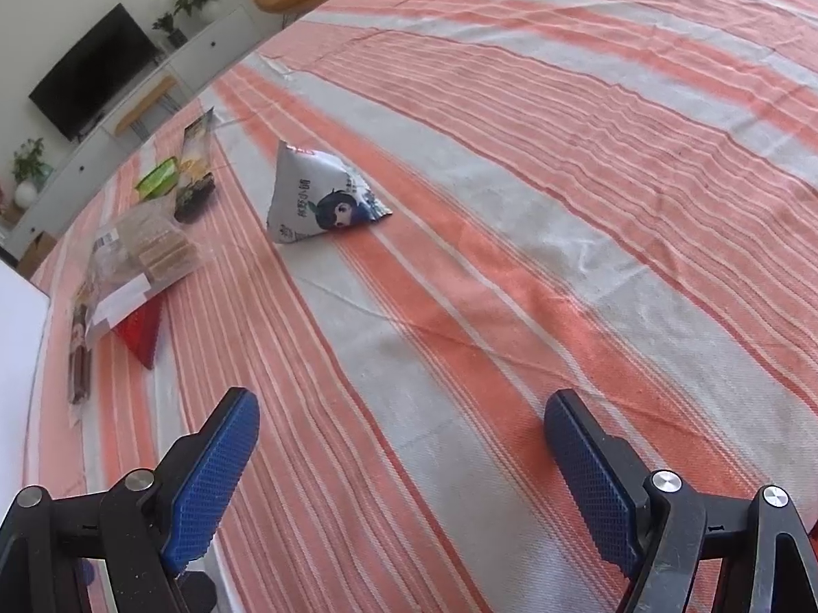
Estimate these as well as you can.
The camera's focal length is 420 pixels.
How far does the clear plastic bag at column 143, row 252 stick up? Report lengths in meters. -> Its top is 0.042 m up.
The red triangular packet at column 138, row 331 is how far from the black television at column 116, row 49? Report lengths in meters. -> I get 2.904 m.
